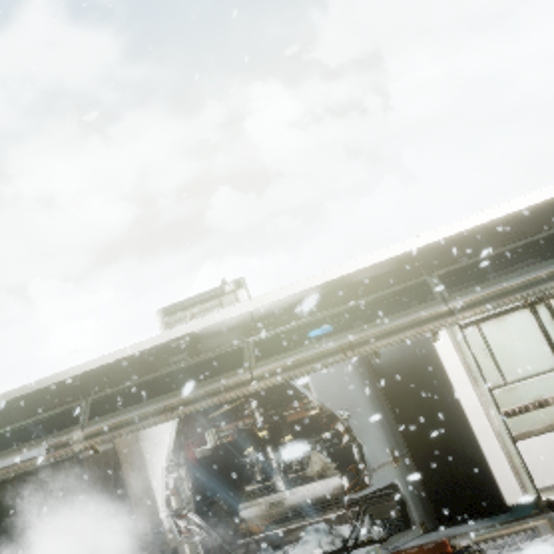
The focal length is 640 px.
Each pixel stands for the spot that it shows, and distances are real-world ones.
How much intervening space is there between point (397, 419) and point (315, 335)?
7.74 metres

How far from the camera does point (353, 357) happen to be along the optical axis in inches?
454

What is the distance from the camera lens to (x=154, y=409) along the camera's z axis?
1234cm

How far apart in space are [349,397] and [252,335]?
3362 millimetres

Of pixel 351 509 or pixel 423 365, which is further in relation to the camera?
pixel 351 509

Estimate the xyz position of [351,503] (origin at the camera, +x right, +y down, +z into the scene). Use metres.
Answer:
(1.51, 5.12, 16.30)

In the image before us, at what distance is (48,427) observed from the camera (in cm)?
1922

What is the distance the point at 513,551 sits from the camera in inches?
376

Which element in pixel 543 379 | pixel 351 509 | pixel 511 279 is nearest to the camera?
pixel 543 379

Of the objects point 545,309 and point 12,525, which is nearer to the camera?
point 545,309

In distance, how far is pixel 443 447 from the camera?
1119cm

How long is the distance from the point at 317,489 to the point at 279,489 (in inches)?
43.8

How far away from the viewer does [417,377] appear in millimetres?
11314

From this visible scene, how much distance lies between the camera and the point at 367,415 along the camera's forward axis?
11016 millimetres

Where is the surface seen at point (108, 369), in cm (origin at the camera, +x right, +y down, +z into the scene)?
(-400, 213, 1481)

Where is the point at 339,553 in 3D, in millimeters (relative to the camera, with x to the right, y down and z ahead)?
(800, 4102, 10730)

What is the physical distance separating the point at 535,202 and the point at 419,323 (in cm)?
440

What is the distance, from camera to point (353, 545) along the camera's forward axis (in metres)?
10.7

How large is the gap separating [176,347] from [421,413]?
5.58 m

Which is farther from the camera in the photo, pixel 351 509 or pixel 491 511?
pixel 351 509

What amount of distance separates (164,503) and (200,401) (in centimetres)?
180

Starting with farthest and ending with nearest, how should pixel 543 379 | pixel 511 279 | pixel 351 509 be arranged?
pixel 351 509, pixel 511 279, pixel 543 379

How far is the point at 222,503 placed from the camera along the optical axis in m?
19.1
